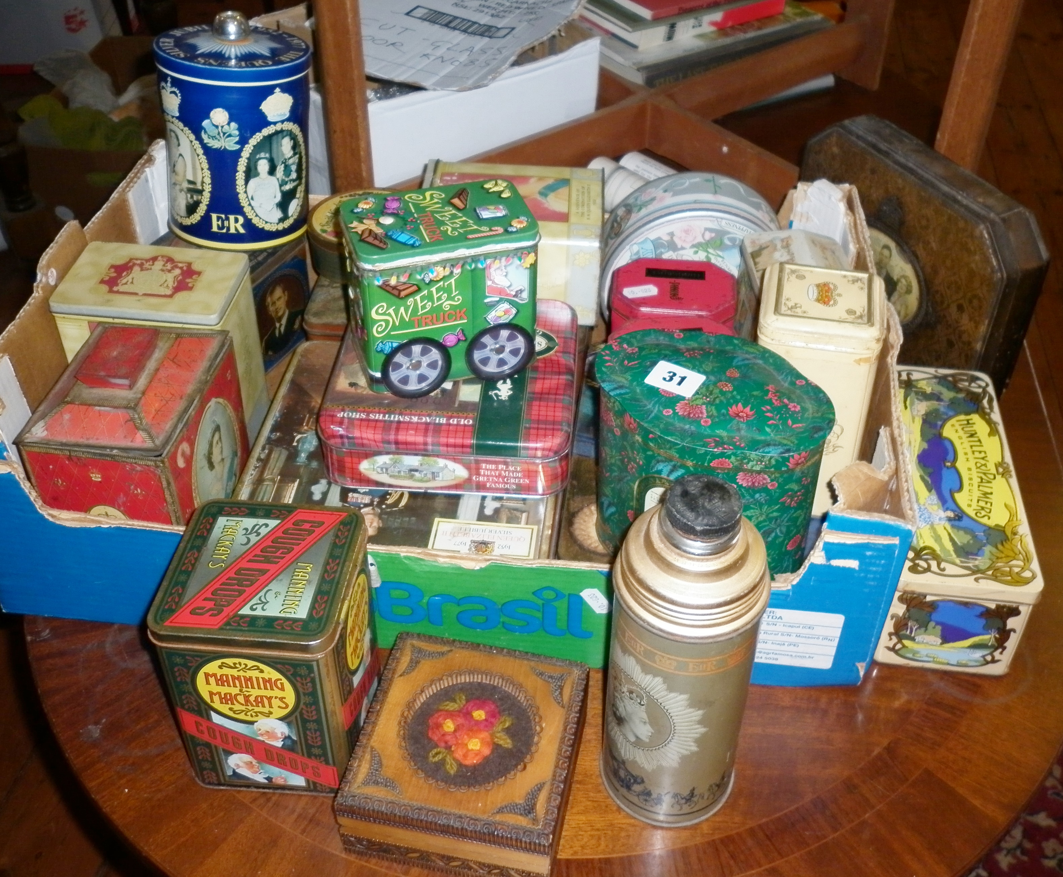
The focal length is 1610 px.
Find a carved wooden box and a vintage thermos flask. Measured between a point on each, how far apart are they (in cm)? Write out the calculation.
Carved wooden box: at (466, 759), depth ≈ 105.8 cm
Vintage thermos flask: at (681, 651), depth ≈ 98.8 cm
Gap across the image ≈ 15.7 cm
Depth gap = 105.8 - 98.8 = 7.0 cm
Distance = √(gap across the image² + depth gap²) = √(15.7² + 7.0²) = 17.2 cm
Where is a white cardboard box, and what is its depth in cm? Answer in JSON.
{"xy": [466, 117], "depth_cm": 154.6}
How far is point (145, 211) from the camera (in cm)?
142.9
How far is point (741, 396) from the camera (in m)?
1.099
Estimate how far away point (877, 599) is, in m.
1.116
